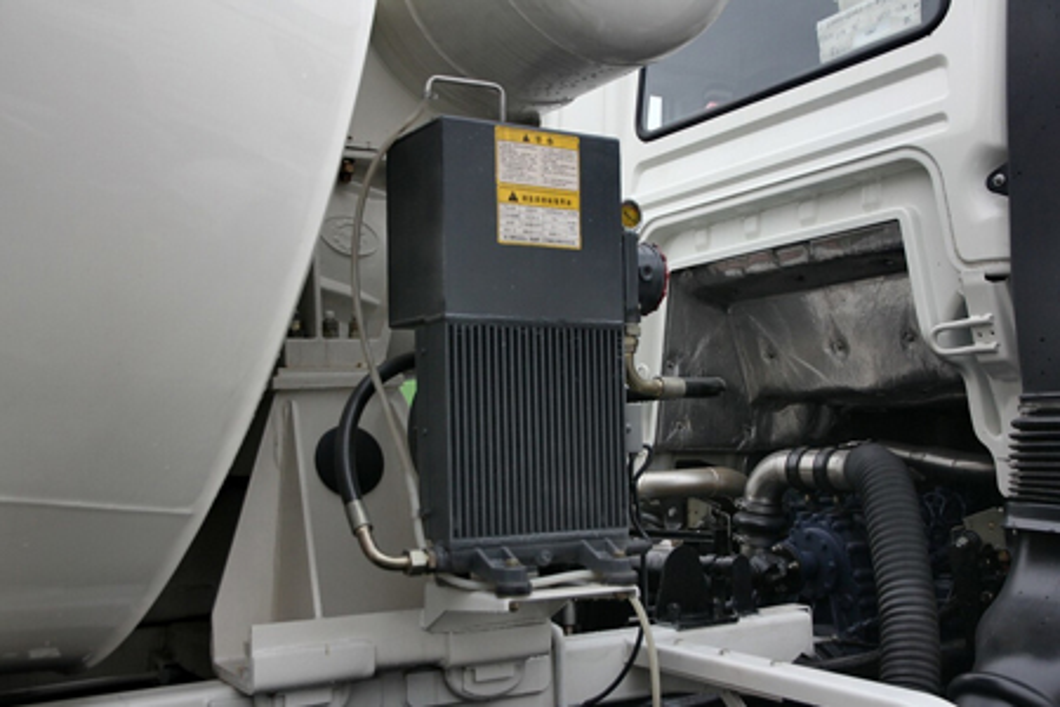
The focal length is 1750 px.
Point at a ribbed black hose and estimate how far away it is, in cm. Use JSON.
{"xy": [898, 569], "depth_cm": 342.3}
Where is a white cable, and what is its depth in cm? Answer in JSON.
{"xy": [363, 326], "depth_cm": 268.7}
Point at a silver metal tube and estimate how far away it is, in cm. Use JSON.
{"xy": [943, 460], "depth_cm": 371.8}
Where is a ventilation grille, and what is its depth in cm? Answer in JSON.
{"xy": [535, 430], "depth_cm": 257.5}
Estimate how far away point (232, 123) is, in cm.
228.3
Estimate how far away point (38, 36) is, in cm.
215.2
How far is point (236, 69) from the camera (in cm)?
228.0
